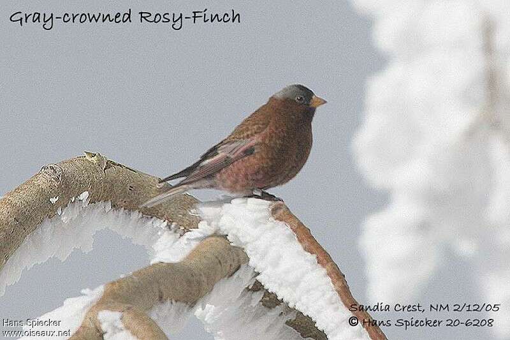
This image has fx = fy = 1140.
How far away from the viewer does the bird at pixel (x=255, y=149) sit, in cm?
80

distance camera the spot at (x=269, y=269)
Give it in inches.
30

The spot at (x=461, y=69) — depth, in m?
0.65

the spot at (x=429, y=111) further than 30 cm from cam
Yes

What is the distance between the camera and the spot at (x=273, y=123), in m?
0.81

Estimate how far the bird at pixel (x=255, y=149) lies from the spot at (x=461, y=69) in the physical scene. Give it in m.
0.19

